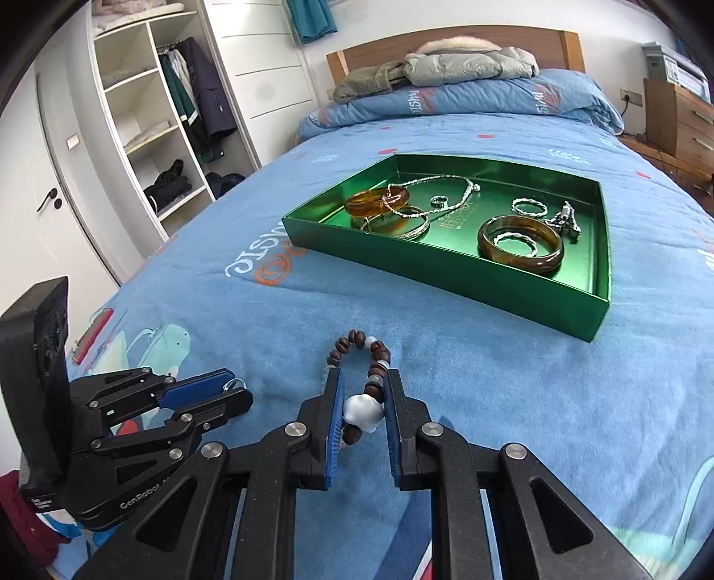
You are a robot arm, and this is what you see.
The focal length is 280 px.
- I'd like the distance from the camera to the spot at (x=277, y=271). In centimeters, please.
- 26.8 cm
- How far from the spot at (x=213, y=94) is the spot at (x=418, y=238) (centimeters)?
- 151.1 cm
- What distance separates the spot at (x=230, y=162) from the camera (centimeters)?
- 138.7 cm
- Would you say the spot at (x=421, y=261) is behind the spot at (x=479, y=140), depth-wise, from the camera's view? Yes or no?
- no
- Camera distance of the spot at (x=418, y=238) (centimeters)?
- 24.6 cm
- I wonder if the spot at (x=213, y=94) is further away from the camera than the spot at (x=417, y=439). Yes or no?
- yes
- Let me check the distance from the spot at (x=230, y=162) to the spot at (x=479, y=140). In centimeters, please.
- 148.9 cm
